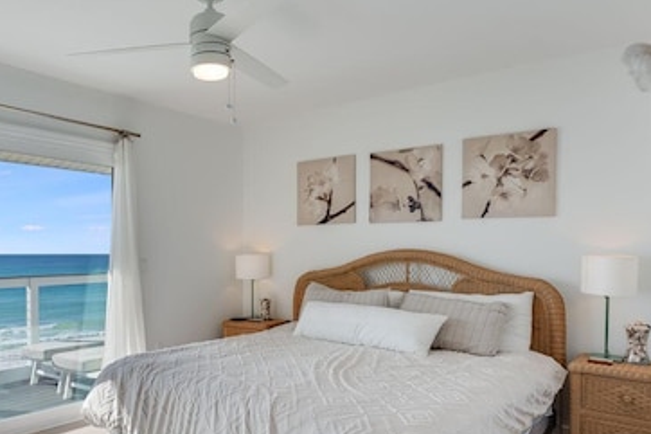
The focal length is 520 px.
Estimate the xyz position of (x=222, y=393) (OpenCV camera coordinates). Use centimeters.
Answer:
(-50, 84, 240)

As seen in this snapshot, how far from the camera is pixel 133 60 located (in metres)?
3.31

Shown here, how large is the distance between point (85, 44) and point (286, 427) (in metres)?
2.51

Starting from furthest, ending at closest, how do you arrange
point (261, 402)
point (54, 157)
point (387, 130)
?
1. point (387, 130)
2. point (54, 157)
3. point (261, 402)

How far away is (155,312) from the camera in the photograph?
430 centimetres

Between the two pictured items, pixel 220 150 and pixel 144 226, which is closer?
pixel 144 226

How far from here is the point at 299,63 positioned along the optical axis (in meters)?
3.68

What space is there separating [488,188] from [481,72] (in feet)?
2.74

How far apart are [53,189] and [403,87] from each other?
2.85 m

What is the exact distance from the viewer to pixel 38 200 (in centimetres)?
356

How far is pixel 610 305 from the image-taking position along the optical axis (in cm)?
373

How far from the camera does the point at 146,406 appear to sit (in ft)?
8.60

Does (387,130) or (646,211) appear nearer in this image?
(646,211)

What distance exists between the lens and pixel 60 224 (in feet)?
12.2

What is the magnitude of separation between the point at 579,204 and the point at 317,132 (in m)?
2.17

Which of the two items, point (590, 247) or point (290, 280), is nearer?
point (590, 247)

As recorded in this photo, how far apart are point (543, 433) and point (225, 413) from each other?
7.29 feet

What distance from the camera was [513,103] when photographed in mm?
4077

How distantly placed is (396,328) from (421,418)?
1.36 meters

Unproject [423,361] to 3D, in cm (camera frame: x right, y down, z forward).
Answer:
(55, 86, 321)

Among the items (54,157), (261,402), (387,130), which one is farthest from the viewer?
(387,130)

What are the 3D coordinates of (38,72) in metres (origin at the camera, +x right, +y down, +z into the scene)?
(-2.04, -1.03, 3.48)

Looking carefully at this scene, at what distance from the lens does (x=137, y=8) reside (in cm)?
267
